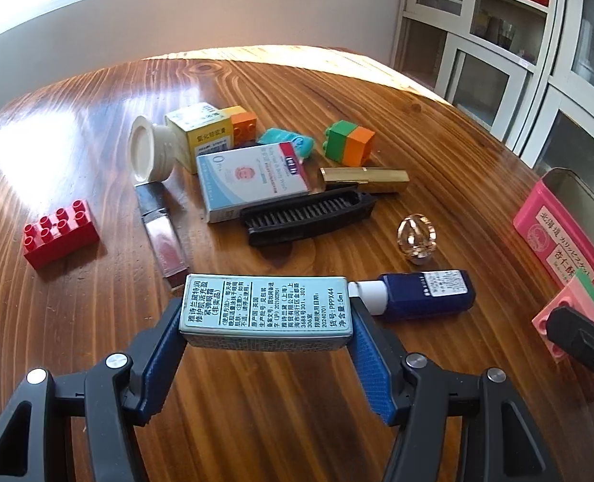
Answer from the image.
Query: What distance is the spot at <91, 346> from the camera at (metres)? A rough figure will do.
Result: 0.14 metres.
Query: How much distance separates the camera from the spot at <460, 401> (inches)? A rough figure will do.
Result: 3 inches.
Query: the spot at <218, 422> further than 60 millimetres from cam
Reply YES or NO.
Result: YES.
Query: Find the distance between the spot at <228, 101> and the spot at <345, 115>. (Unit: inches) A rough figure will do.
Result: 6 inches.
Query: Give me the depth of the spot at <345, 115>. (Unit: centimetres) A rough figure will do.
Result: 36 centimetres.
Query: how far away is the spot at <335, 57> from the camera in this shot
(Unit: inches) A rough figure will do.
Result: 24 inches.
